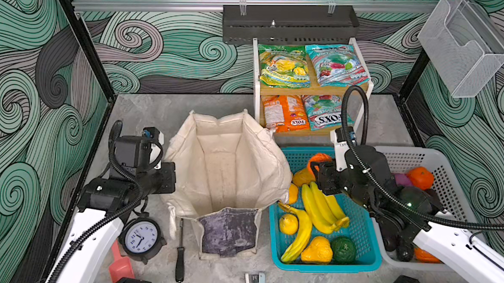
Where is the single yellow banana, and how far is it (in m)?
(305, 228), 0.832 m
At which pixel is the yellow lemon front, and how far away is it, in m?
(288, 224), 0.845 m
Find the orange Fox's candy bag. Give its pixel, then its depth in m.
(284, 113), 0.925 m
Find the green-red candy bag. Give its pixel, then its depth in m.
(334, 65), 0.789 m
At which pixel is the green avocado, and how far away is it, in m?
(343, 248), 0.800 m
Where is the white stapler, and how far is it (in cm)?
(256, 282), 77.4 cm
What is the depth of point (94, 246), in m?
0.45
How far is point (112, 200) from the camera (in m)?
0.49
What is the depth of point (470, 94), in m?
0.85
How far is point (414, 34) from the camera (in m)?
1.07
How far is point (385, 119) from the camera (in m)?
1.16
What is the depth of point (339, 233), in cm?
82.7
